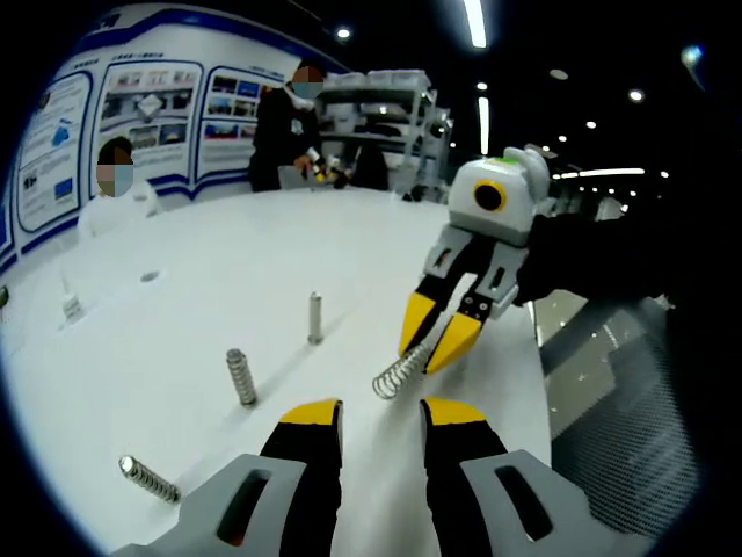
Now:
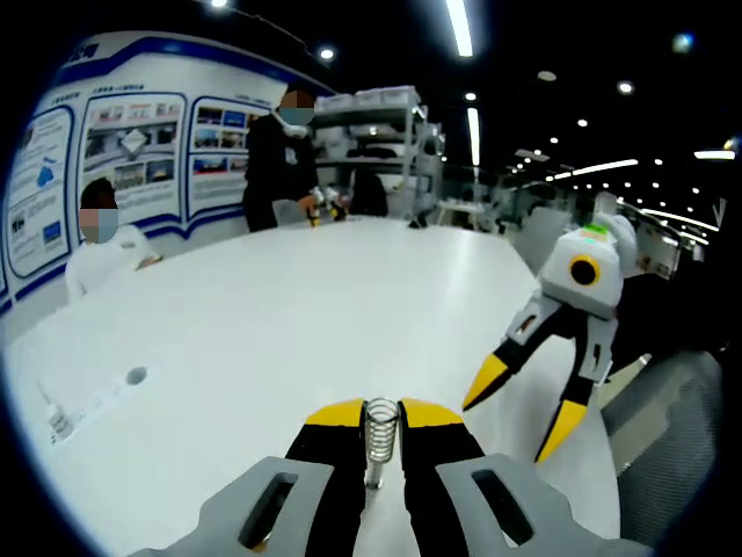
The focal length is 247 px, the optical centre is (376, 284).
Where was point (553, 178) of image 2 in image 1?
[560, 176]
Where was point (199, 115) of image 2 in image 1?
[215, 84]
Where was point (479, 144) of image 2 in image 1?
[488, 133]
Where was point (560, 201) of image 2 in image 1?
[565, 201]
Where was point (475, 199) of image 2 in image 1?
hidden
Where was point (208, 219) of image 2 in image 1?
[215, 182]
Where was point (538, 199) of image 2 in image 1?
hidden
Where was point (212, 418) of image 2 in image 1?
[208, 299]
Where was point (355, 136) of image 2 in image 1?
[365, 113]
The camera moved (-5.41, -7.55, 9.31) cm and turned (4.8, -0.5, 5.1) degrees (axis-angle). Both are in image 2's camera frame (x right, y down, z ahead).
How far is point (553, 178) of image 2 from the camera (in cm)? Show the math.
In image 1: (560, 176)
Lens distortion: too large to triangulate
Depth ≈ 433.3 cm
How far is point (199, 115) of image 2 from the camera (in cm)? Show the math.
In image 1: (215, 84)
Lens distortion: too large to triangulate
Depth ≈ 125.7 cm
